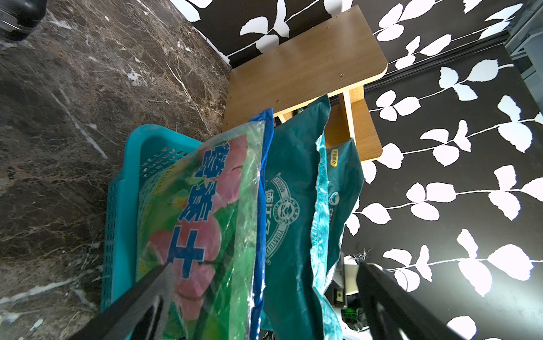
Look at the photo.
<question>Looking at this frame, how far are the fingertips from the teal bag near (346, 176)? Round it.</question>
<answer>21 cm</answer>
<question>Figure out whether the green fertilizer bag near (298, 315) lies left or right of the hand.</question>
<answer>right</answer>
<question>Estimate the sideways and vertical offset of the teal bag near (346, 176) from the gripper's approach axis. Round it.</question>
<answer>right 11 cm; down 5 cm</answer>
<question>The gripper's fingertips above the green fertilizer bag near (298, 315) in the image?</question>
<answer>yes</answer>
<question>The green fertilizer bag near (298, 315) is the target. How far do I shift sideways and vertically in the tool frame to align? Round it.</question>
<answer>right 2 cm; down 5 cm</answer>
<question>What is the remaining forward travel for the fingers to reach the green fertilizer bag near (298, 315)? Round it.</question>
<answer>1 cm</answer>
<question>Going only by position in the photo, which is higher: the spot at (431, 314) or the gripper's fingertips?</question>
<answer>the gripper's fingertips</answer>
